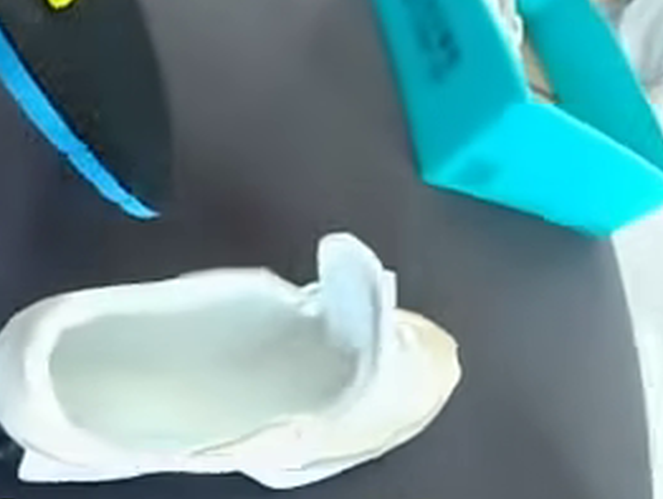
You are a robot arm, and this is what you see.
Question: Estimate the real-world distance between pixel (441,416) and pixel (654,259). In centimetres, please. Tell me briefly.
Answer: Pixel (441,416) and pixel (654,259) are 262.1 centimetres apart.

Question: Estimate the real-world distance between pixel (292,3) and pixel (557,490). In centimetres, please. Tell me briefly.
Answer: Pixel (292,3) and pixel (557,490) are 53.6 centimetres apart.

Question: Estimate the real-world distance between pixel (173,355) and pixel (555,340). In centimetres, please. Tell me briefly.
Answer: Pixel (173,355) and pixel (555,340) are 39.9 centimetres apart.

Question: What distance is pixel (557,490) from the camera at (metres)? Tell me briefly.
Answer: Pixel (557,490) has a depth from the camera of 0.429 metres.

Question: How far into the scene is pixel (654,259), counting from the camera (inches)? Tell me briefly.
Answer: Measured from the camera, pixel (654,259) is 96.1 inches away.

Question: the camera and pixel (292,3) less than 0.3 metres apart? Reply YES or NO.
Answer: NO

